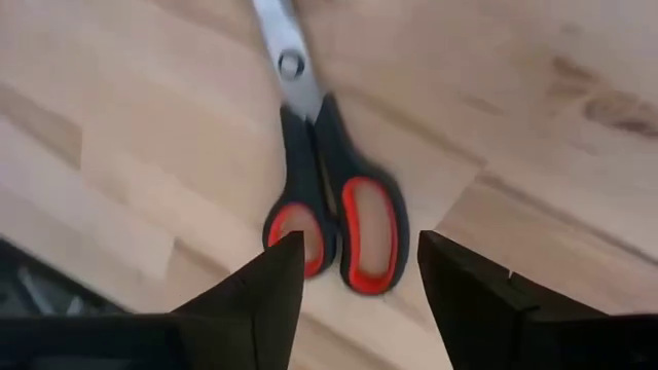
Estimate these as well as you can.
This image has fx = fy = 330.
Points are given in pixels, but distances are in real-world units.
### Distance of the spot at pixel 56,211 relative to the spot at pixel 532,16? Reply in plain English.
The distance from the spot at pixel 532,16 to the spot at pixel 56,211 is 303 mm.

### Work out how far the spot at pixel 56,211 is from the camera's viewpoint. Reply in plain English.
The spot at pixel 56,211 sits 236 mm from the camera.

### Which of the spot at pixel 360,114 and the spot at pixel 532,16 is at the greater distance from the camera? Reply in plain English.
Of the spot at pixel 360,114 and the spot at pixel 532,16, the one farther from the camera is the spot at pixel 360,114.

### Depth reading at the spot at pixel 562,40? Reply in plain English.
The z-distance from the camera to the spot at pixel 562,40 is 118 mm.

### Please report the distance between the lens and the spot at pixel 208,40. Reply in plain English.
From the lens, the spot at pixel 208,40 is about 153 mm away.

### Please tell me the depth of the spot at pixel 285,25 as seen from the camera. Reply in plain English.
The estimated depth of the spot at pixel 285,25 from the camera is 135 mm.

